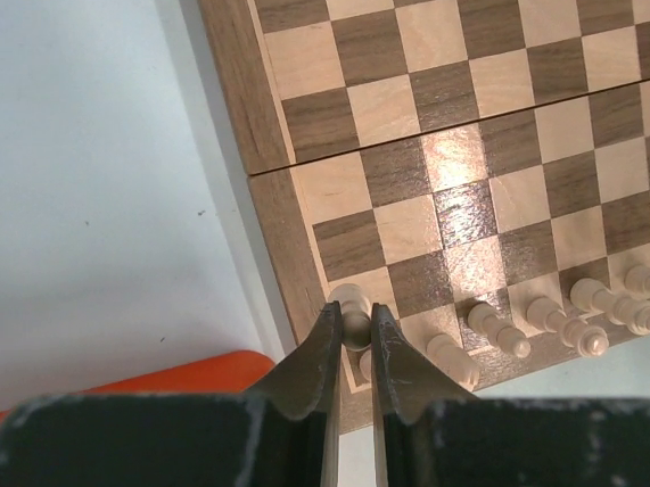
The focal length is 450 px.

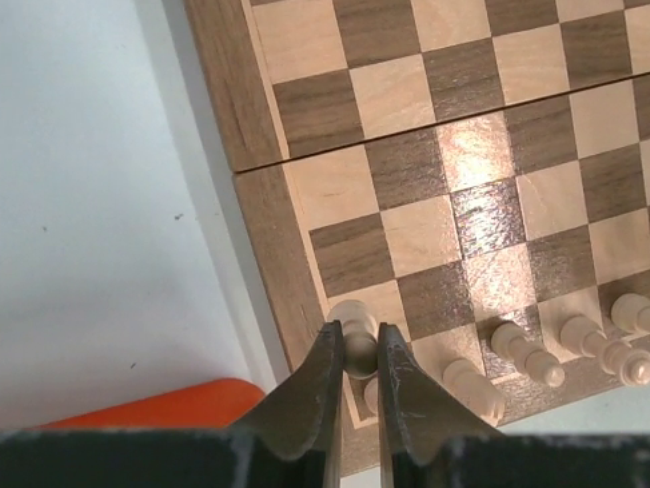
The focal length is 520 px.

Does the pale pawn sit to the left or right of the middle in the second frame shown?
right
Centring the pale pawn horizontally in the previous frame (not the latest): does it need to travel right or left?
left
